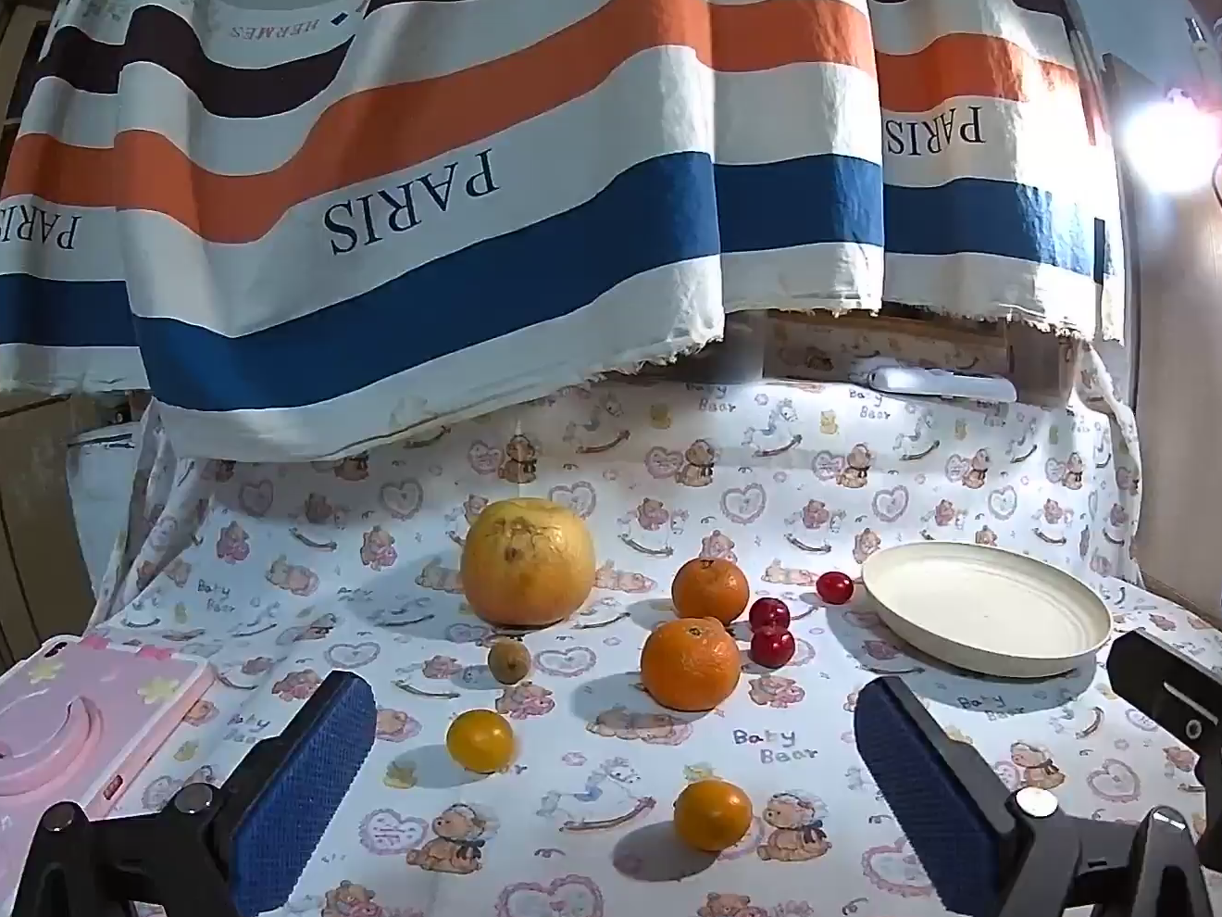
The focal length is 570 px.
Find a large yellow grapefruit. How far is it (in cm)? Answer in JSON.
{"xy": [529, 551], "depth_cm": 33.2}
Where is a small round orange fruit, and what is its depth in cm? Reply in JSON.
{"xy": [688, 660], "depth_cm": 26.2}
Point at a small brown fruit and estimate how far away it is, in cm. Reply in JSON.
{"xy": [508, 656], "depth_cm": 29.4}
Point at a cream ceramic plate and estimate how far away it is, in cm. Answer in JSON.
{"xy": [986, 610], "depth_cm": 34.0}
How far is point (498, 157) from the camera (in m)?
0.32
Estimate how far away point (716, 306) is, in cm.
30.7
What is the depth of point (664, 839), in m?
0.19
